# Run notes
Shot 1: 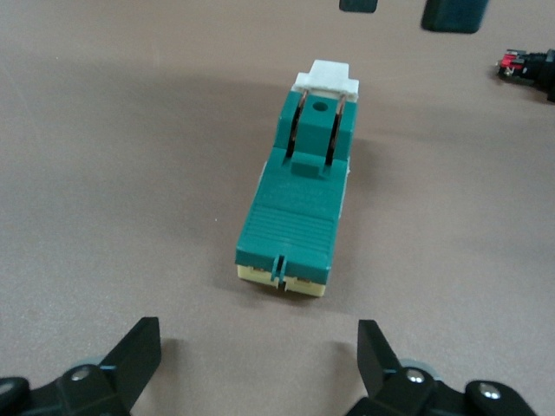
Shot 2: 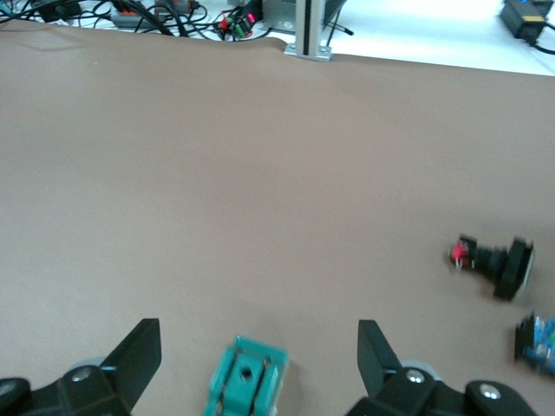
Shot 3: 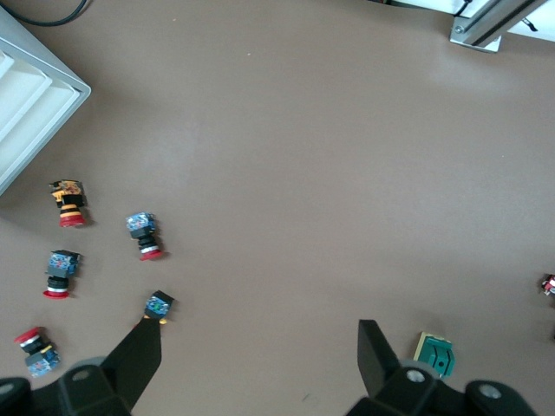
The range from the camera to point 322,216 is 0.573 m.
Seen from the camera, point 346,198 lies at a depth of 0.571 m.
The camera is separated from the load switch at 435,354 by 0.536 m.
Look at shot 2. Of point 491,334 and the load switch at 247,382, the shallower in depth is the load switch at 247,382.
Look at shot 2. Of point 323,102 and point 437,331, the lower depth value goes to point 437,331.
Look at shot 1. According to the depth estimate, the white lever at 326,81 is 0.200 m from the camera.
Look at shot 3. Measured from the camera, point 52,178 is 0.579 m away.
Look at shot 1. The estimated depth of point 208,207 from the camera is 0.200 m.
